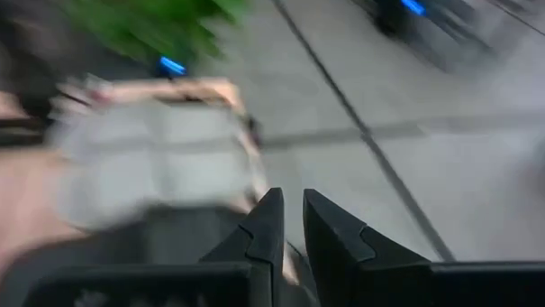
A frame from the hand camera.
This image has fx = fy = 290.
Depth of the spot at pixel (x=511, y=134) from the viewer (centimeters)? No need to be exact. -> 231 cm
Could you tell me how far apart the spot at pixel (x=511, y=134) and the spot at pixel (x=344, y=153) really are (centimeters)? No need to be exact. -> 150 cm
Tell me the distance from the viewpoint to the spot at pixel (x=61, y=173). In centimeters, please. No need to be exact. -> 36 cm
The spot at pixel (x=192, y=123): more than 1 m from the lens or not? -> no
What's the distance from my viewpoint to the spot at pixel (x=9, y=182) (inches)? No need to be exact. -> 21 in
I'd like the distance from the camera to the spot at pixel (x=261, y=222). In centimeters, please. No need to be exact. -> 8 cm
